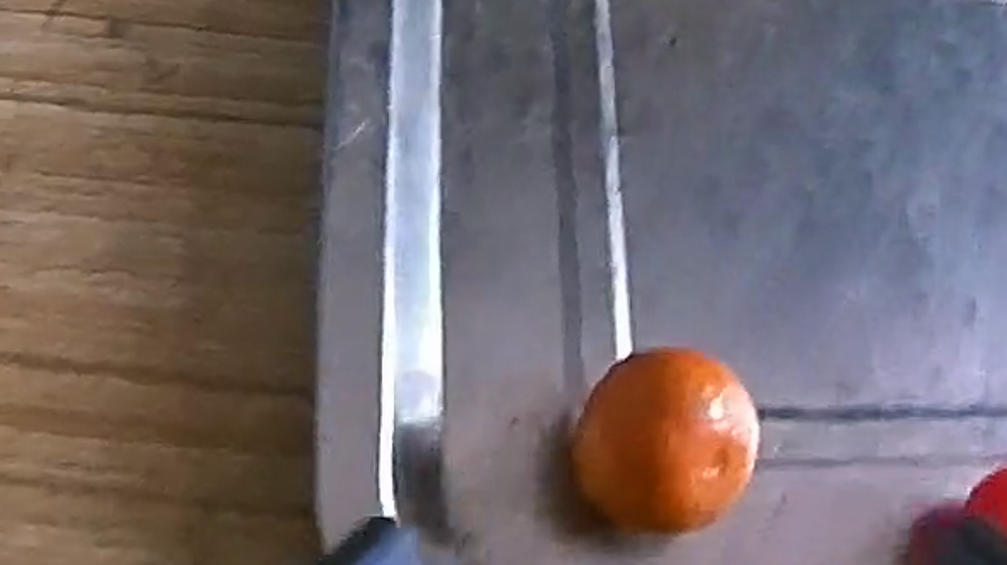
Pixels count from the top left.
Question: Moving the orange fruit at (669, 421) which way, right or left, would make it more off-centre in the picture?
Answer: right

Question: To tow the metal tray at (1001, 129) toward the nearer side edge of the picture, do you pull it left?
Answer: no

